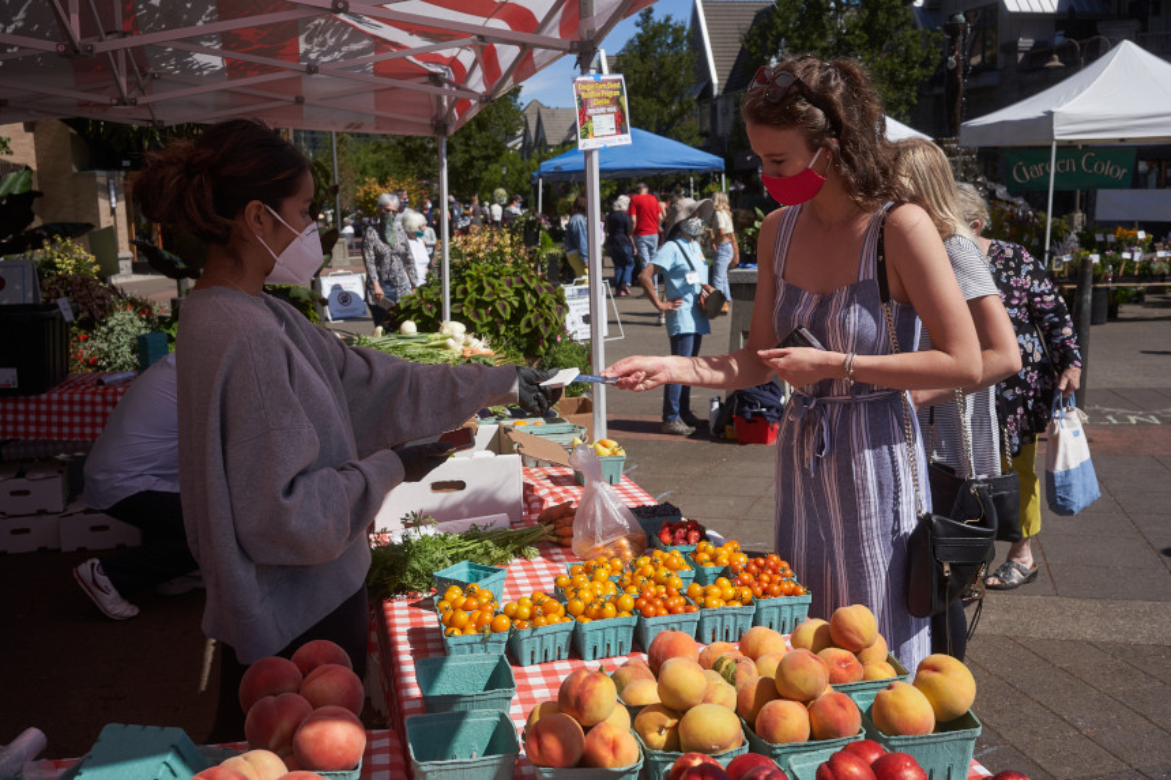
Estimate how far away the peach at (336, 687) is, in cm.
179.0
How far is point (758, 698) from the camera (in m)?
1.817
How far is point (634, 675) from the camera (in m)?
1.925
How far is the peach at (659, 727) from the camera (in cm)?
174.4
